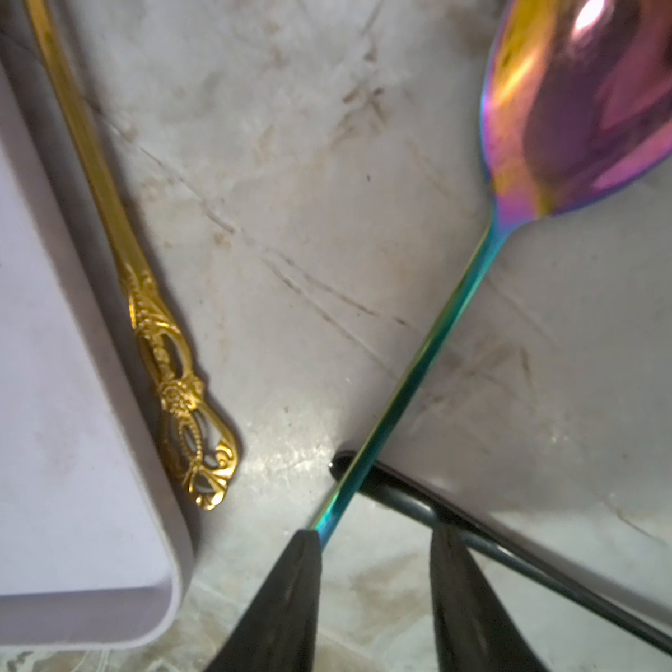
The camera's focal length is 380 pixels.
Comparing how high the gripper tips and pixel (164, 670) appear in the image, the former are higher.
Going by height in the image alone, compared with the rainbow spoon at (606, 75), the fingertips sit lower.
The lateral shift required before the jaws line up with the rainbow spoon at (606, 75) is 3 cm right.
